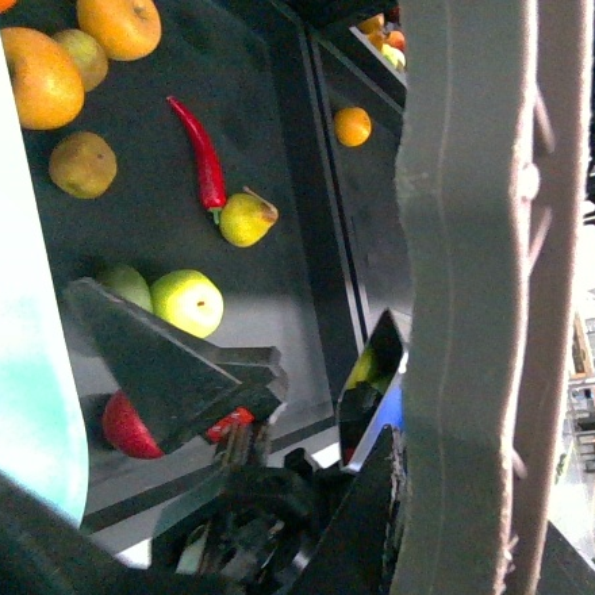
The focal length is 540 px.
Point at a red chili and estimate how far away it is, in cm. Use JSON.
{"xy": [199, 142], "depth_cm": 69.8}
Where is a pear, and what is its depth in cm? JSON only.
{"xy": [249, 218], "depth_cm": 71.5}
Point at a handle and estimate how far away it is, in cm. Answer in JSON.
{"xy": [479, 311], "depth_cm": 5.2}
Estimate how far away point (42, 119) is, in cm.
47.3
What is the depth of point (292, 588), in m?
0.062
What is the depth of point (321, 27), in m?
1.035
